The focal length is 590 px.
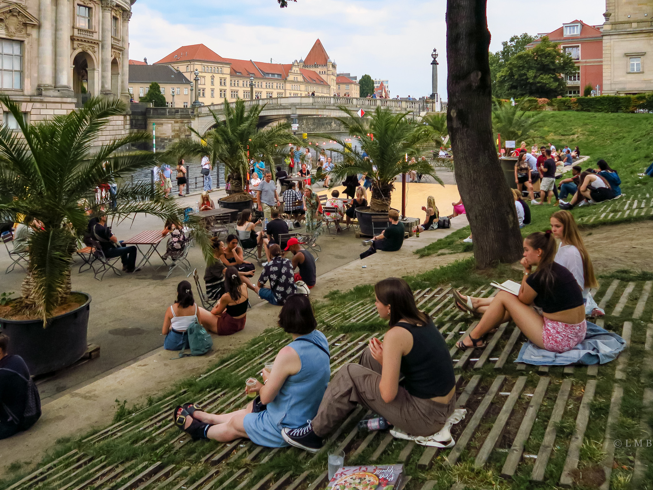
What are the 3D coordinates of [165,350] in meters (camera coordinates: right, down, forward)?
(-2.01, 1.32, 7.33)

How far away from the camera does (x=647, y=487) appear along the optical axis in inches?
122

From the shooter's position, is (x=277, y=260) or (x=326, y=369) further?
(x=277, y=260)

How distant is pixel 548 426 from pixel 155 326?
20.1 feet

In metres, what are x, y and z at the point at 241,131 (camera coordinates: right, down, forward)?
(-2.59, -3.47, 17.94)

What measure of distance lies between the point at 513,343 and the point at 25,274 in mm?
9696

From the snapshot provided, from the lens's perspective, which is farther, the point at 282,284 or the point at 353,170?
the point at 353,170

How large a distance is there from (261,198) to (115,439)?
12000 mm

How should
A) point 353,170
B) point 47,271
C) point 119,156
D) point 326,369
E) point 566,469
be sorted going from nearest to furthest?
1. point 566,469
2. point 326,369
3. point 47,271
4. point 119,156
5. point 353,170

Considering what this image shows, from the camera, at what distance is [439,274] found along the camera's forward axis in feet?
28.2

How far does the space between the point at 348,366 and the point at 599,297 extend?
367cm

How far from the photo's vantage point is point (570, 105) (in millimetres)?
42736

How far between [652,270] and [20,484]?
7149mm

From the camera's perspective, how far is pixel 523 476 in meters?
3.34

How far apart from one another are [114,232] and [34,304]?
29.0 ft

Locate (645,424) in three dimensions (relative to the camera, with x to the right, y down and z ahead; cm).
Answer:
(203, 114, 373)

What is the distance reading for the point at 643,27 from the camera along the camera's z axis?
50.6 m

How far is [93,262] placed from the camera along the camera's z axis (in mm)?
12230

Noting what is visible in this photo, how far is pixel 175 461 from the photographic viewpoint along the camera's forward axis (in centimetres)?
436

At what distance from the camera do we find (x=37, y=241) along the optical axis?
271 inches

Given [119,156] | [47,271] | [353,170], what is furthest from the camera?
[353,170]

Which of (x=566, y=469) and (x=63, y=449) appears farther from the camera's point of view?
(x=63, y=449)

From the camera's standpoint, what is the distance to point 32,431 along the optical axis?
5.41 metres
